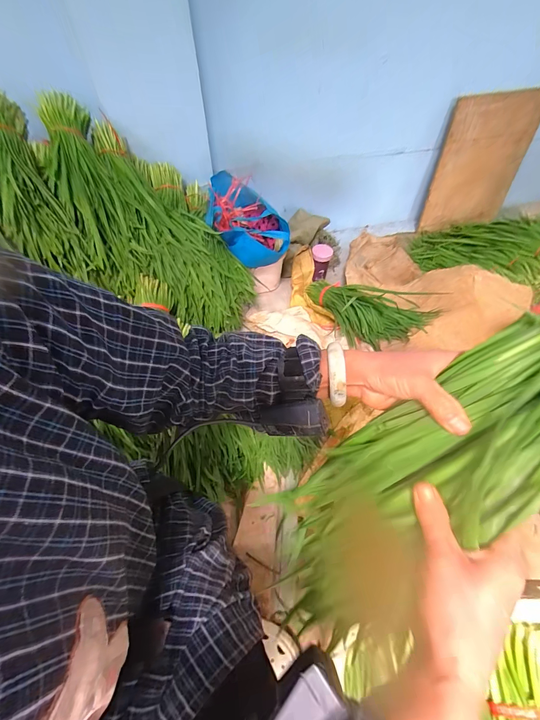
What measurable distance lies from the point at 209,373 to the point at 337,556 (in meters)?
0.22

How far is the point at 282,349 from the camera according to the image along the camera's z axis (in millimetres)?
333

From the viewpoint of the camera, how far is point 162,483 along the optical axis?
17.28 inches

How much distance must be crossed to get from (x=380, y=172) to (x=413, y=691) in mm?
1321

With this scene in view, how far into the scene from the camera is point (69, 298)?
7.96 inches

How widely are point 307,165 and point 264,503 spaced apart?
100.2 centimetres

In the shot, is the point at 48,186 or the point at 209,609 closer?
the point at 209,609

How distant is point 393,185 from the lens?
1.17 m

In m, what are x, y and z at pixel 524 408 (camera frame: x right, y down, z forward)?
(0.196, 0.038, 0.231)

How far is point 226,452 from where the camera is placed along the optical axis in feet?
2.48

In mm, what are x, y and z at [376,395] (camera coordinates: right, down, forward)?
(111, 37, 313)

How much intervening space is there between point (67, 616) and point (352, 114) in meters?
1.12

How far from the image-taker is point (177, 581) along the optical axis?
329mm

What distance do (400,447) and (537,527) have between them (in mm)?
752

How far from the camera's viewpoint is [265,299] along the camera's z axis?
1085mm

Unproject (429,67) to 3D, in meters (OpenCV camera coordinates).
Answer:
(0.443, -0.813, 0.832)

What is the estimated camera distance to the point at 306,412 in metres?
0.29

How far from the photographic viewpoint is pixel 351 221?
1280 millimetres

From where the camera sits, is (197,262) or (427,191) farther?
(427,191)

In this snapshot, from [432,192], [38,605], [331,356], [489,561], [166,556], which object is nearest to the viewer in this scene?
[38,605]

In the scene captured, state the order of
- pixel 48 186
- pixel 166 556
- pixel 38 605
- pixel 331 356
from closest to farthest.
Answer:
pixel 38 605, pixel 331 356, pixel 166 556, pixel 48 186

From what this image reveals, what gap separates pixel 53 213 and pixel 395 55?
917 mm
